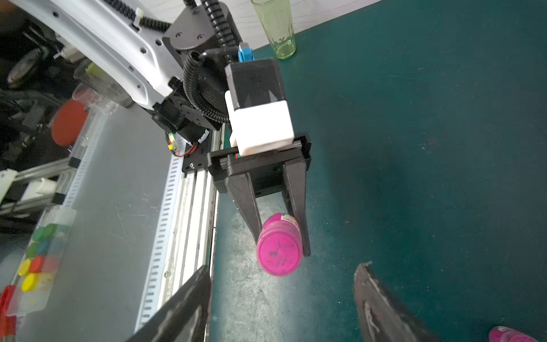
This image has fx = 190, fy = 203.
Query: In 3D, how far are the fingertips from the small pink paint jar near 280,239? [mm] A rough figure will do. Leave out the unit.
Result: 40
